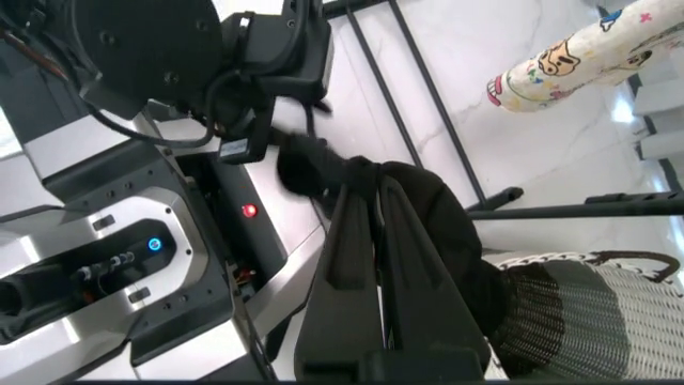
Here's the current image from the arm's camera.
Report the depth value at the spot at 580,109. 1146 millimeters
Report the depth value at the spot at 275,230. 706 millimeters
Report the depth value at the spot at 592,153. 1139 millimeters
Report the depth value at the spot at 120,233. 449 millimeters
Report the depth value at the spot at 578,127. 1139 millimeters
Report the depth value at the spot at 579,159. 1130 millimeters
